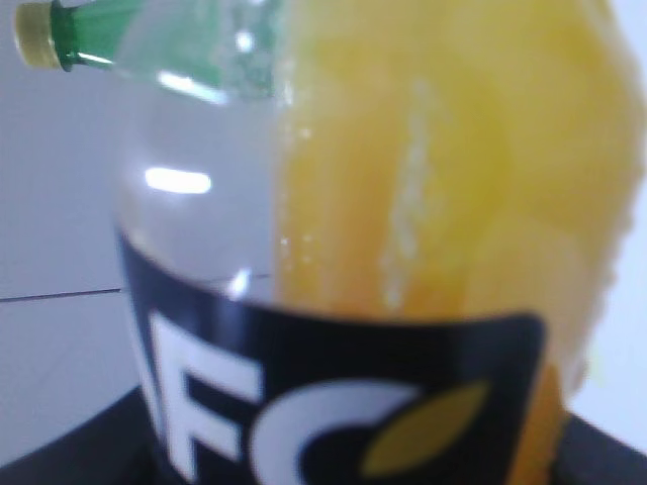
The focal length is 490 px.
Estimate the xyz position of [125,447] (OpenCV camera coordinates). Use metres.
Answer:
(-0.028, 0.030, 0.069)

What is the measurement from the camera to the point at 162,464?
7.3cm

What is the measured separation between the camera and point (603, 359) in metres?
0.227

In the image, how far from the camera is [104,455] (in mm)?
67

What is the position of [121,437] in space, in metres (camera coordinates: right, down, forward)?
(-0.030, 0.030, 0.072)

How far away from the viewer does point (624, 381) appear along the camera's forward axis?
0.705 ft

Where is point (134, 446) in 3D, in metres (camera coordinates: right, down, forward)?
(-0.027, 0.030, 0.070)

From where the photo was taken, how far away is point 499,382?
0.292 ft

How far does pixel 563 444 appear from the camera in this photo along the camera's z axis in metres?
0.070

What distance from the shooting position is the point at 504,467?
75mm

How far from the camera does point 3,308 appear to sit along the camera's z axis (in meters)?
0.385

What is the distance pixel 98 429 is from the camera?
0.075m
